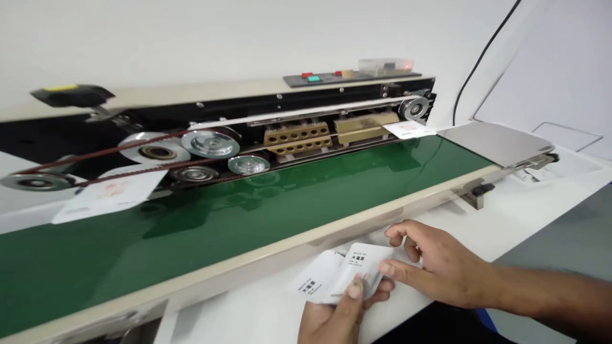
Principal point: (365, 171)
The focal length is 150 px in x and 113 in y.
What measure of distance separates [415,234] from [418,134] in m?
0.180

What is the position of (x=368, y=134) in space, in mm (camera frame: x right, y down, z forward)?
(5, -87, 271)

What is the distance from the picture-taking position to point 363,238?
27.9 centimetres

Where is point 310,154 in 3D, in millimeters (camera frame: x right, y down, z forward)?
(-94, -41, 263)

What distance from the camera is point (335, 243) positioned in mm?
216

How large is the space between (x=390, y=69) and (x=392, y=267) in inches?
15.76

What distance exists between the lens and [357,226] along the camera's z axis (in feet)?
0.573

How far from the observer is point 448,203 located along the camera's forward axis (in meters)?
0.352

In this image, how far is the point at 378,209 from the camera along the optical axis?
0.181 meters

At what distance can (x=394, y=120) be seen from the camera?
0.855 feet

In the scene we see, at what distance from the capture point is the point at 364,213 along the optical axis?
0.177 metres

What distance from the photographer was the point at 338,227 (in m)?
0.164

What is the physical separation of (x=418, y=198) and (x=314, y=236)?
13.1cm

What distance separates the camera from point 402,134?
0.228 m

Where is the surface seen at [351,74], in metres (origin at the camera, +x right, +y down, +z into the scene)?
(-0.023, -0.215, 0.255)
